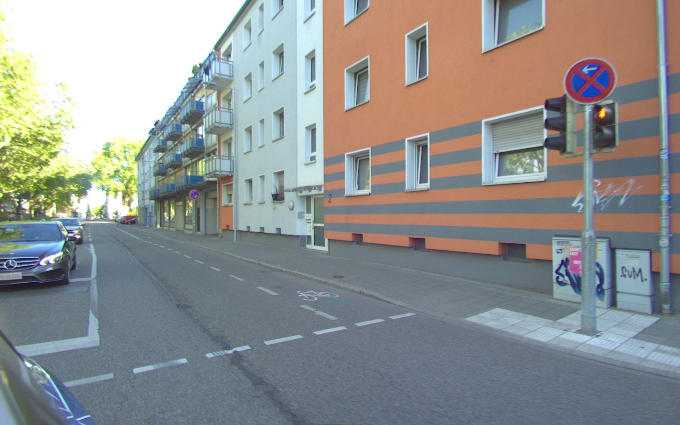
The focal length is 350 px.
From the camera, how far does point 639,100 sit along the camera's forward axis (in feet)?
17.5

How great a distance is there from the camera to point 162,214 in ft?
142

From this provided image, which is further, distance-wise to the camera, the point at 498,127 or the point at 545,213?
the point at 498,127

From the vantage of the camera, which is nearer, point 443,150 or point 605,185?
point 605,185

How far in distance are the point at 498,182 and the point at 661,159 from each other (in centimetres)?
250

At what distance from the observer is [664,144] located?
5131 millimetres

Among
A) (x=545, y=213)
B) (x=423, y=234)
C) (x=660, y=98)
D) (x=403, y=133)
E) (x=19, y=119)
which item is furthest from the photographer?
(x=19, y=119)

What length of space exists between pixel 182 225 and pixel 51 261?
89.5ft

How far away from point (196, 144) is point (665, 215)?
88.3ft

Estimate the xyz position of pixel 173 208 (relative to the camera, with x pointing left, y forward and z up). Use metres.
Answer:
(18.36, 40.29, 0.36)

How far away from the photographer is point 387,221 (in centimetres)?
994

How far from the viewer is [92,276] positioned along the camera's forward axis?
9.60 meters

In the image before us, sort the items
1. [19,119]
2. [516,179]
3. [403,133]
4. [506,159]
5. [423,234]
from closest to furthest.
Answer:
[516,179]
[506,159]
[423,234]
[403,133]
[19,119]

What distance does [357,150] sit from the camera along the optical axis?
36.4 ft

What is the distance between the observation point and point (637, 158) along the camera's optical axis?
5444 mm

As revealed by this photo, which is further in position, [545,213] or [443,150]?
[443,150]

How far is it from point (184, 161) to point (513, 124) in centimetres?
3194

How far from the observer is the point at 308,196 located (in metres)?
14.5

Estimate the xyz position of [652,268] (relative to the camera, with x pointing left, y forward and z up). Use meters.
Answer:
(-4.72, 5.24, -0.82)

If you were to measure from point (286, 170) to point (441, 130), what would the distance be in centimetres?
820

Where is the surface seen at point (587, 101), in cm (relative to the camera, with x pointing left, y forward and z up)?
(-329, 460, 139)

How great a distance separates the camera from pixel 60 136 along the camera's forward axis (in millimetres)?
36305

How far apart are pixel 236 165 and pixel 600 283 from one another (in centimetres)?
1822
